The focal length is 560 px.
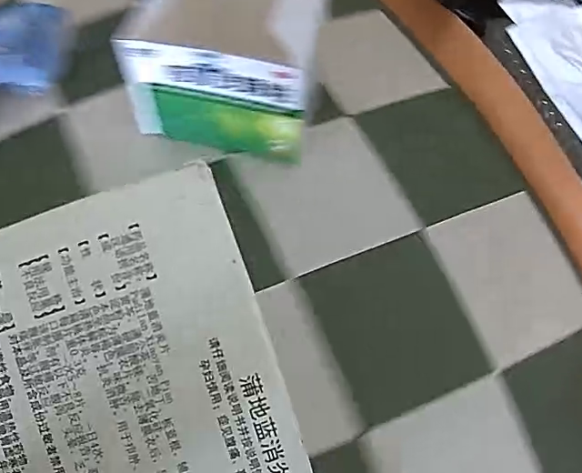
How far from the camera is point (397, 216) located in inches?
12.08

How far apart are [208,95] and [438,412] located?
0.629 ft

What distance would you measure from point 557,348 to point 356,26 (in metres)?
0.246

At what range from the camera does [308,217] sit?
302mm

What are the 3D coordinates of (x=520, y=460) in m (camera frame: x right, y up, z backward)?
(0.121, -0.102, -0.250)

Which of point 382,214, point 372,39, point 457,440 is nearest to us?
point 457,440

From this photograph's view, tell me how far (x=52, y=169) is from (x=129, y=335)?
0.797 feet

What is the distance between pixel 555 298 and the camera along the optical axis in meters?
0.293

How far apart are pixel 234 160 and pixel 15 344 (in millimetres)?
231

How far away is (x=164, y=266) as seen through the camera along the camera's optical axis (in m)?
0.107

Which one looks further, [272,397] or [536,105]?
[536,105]

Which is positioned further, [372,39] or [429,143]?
[372,39]

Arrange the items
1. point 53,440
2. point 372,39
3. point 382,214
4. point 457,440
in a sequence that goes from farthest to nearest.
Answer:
point 372,39 > point 382,214 > point 457,440 > point 53,440

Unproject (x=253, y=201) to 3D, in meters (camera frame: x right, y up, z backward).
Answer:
(-0.020, 0.019, -0.305)

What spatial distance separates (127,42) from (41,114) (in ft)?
0.368

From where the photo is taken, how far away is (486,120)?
0.348 m

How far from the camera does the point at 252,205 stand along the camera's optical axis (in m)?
0.304

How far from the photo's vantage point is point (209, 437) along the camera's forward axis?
0.101m

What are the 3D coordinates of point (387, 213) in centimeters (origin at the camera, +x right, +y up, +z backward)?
(5.4, 1.4, -30.8)

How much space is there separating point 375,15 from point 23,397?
37.2 centimetres

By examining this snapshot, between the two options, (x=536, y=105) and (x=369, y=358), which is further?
(x=536, y=105)

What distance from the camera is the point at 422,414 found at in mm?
256

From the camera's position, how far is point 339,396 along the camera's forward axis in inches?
10.14
